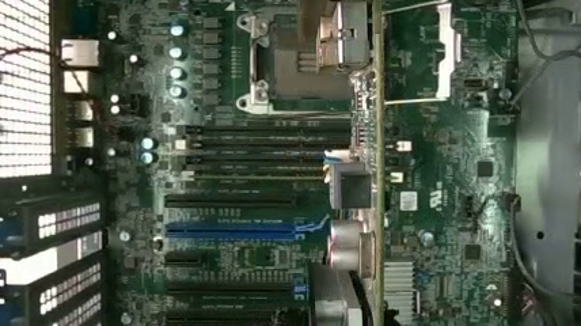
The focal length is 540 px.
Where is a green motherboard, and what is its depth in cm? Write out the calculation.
Location: (223, 215)
Opposite edges: (104, 160), (513, 145)
Apparent span = sqrt((513 - 104)^2 + (160 - 145)^2) = 409 px
True span: about 28.5 cm
Distance from the camera = focal length * true span / apparent span = 540 * 28.5 / 409 = 37.6 cm
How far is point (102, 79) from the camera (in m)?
0.362
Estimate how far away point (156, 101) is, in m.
0.370
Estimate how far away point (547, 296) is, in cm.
37.6
